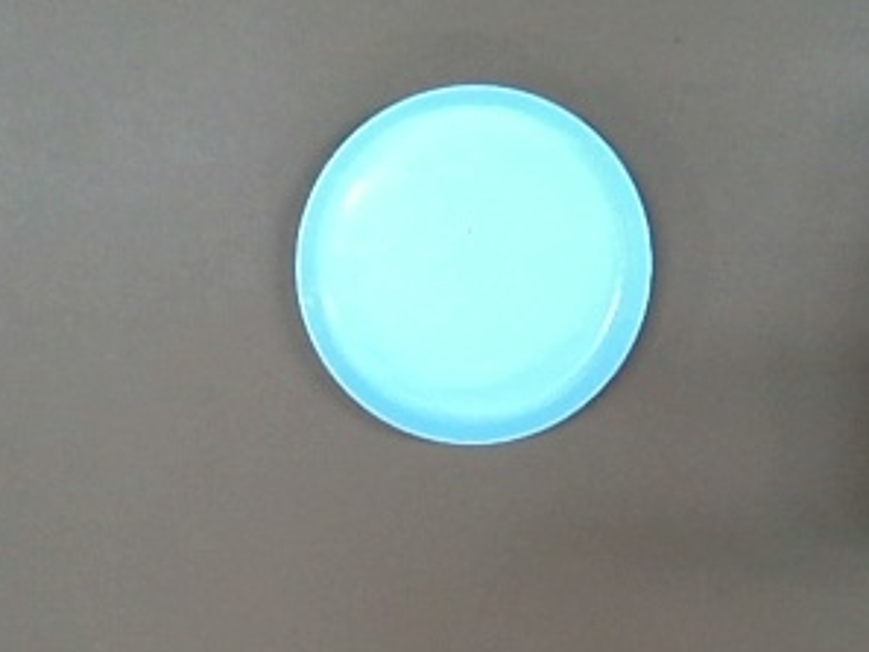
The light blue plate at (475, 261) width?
18.5cm.
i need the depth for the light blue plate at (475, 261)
60.5cm.
